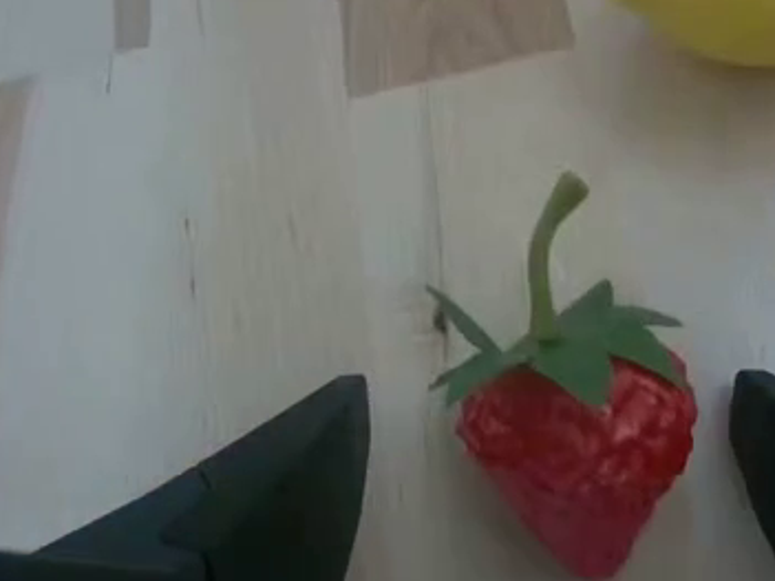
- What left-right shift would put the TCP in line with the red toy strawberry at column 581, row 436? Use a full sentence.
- The side-to-side move that centers the gripper on the red toy strawberry is 0.2cm to the right.
